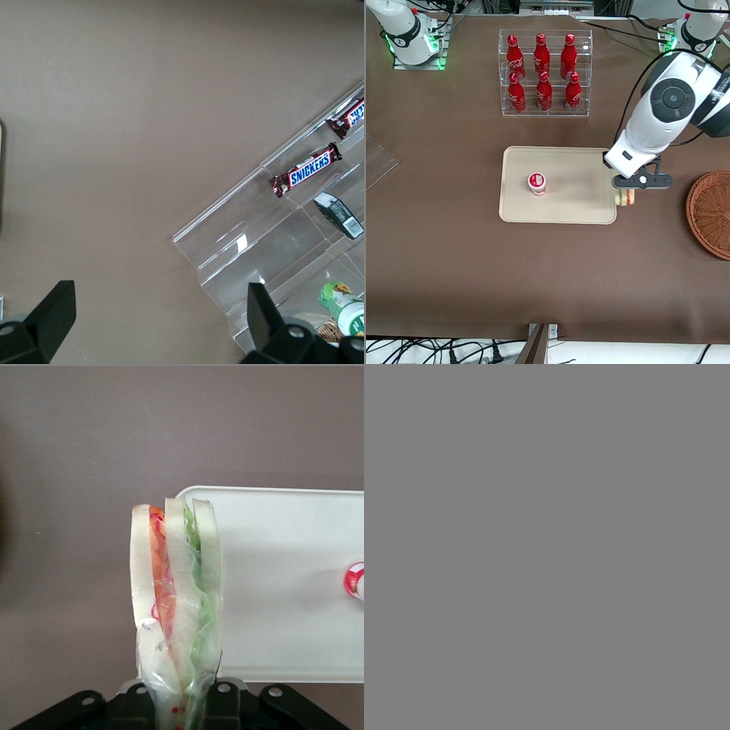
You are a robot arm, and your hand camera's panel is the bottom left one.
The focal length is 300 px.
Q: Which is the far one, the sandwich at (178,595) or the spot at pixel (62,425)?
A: I think the spot at pixel (62,425).
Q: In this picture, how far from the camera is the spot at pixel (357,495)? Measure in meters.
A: Roughly 0.367 meters from the viewpoint.
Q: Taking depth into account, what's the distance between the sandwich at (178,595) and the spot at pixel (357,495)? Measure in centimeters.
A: Around 33.1 centimeters.
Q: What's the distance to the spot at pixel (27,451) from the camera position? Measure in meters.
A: Depth: 0.383 meters.
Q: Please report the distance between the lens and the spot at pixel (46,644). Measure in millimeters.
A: Close to 424 millimeters.
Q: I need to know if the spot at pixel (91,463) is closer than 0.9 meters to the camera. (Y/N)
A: Y
